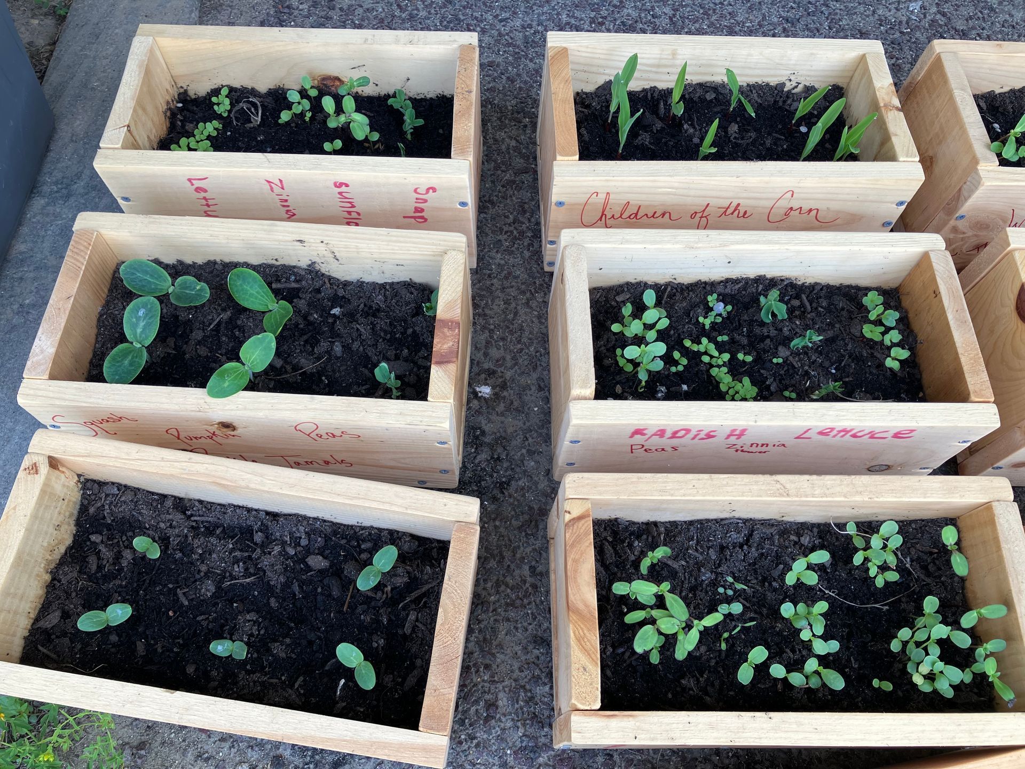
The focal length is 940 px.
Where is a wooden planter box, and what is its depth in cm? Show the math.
Pixel: (257, 413)
Edges: (39, 330), (463, 376)
Size in the image = √((463 - 39)² + (376 - 330)²) = 426 px
Real size ≈ 31.0 cm
Depth = focal length · real size / size in the image = 940 · 31.0 / 426 = 68.4 cm
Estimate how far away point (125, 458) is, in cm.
63.6
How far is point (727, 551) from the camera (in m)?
0.66
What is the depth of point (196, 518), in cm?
67.1
